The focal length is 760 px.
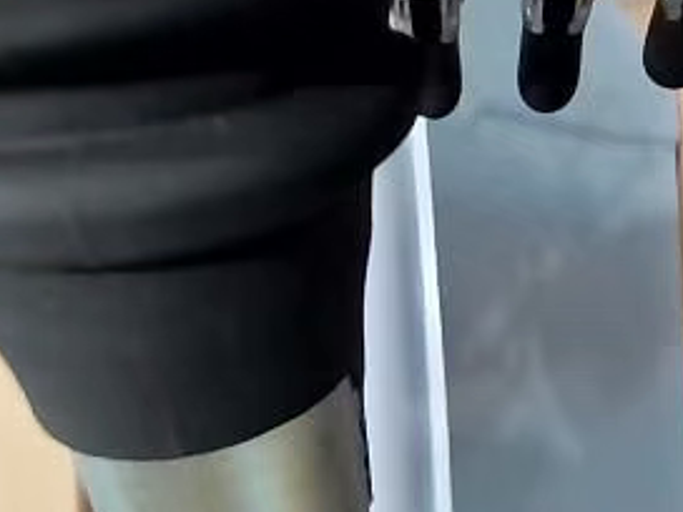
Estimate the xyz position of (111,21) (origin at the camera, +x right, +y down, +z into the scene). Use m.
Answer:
(-0.014, -0.014, 0.049)

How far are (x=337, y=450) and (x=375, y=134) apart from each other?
0.027 meters

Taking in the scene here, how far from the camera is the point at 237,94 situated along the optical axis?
0.053 m

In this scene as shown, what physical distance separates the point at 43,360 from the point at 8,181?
0.048 ft

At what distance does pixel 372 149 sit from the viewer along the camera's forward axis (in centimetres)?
6.1

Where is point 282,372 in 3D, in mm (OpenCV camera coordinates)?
(-4, 9, 61)

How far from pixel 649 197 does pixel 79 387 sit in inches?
15.30

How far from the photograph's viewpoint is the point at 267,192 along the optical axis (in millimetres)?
55

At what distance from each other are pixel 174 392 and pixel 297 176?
19 mm

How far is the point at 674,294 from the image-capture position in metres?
0.410

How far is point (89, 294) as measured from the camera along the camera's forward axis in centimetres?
5.8

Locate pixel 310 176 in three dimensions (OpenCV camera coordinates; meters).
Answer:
(-0.002, -0.006, 0.056)

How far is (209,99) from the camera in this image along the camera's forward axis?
0.053m

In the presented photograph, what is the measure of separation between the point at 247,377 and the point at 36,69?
0.025 m

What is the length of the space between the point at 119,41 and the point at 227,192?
0.011 meters

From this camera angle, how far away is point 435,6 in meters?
0.141

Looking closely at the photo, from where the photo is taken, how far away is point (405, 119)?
64 millimetres

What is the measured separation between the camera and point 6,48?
0.168 ft
